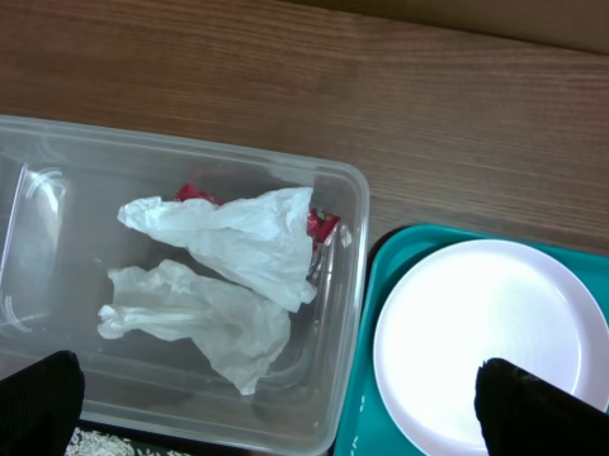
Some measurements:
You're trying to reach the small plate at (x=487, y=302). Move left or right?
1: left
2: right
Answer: 2: right
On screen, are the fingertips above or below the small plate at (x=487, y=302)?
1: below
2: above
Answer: 1: below
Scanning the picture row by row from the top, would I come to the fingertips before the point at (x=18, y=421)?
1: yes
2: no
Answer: 1: yes
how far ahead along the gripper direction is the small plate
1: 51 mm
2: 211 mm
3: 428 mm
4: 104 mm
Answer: 2: 211 mm
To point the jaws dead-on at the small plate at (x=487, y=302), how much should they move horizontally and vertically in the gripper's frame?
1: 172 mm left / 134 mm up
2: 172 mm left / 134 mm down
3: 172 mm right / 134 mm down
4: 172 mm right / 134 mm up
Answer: 3: 172 mm right / 134 mm down
